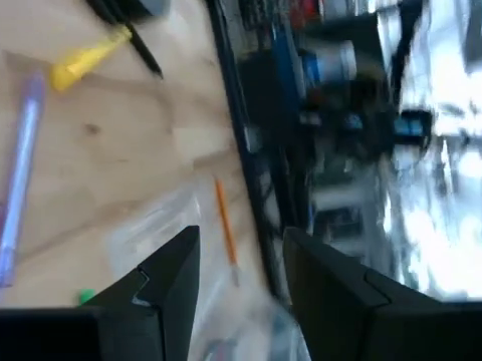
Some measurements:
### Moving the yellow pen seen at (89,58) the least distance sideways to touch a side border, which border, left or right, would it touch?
left

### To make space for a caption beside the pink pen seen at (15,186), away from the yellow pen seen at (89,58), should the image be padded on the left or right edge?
left

